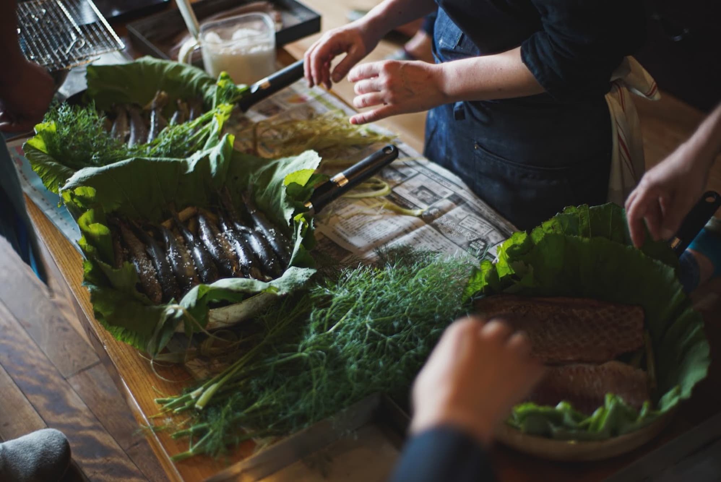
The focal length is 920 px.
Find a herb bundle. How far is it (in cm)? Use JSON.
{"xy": [327, 352], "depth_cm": 112.3}
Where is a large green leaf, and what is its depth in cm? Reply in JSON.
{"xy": [154, 204], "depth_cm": 138.6}
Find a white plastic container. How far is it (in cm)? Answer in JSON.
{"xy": [240, 47], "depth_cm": 172.2}
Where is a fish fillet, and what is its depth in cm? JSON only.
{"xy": [570, 326], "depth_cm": 114.6}
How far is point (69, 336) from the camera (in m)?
1.798
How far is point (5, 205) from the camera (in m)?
1.350
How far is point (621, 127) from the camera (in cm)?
142.6
